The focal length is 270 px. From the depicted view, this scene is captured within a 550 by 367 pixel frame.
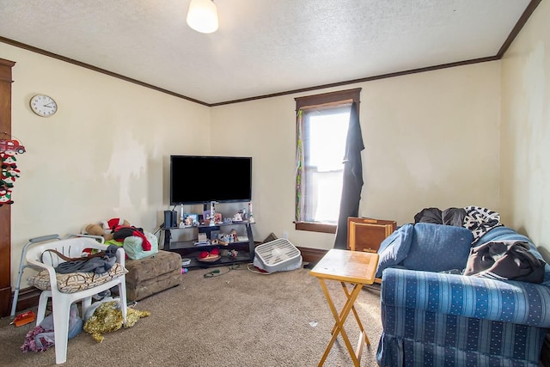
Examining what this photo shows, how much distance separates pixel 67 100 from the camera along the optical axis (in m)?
2.90

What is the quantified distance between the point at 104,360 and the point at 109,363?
56mm

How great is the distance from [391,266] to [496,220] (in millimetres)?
1027

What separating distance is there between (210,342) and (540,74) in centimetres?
311

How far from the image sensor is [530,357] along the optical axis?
1476 millimetres

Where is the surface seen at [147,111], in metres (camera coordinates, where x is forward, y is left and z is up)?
(3.74, 1.74, 0.98)

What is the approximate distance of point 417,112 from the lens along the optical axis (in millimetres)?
3281

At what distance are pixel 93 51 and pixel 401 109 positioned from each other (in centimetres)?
345

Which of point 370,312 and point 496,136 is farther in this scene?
point 496,136

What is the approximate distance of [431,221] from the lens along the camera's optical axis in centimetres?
280

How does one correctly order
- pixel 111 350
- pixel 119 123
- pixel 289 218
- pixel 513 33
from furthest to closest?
pixel 289 218, pixel 119 123, pixel 513 33, pixel 111 350

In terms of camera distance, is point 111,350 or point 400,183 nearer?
point 111,350

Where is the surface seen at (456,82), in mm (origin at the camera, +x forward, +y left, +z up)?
(3088, -2042, 1139)

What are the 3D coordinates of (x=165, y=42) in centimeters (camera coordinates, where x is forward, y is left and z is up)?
(259, 103, 133)

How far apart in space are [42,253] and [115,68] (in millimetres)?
2121

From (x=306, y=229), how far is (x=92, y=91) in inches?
125

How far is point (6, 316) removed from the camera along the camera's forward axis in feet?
8.02

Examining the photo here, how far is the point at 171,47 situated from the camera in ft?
8.85

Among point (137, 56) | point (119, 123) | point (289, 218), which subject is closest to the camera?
point (137, 56)

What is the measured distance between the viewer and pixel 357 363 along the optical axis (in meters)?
1.67

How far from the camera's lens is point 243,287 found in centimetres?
310

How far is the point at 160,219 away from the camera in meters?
3.96
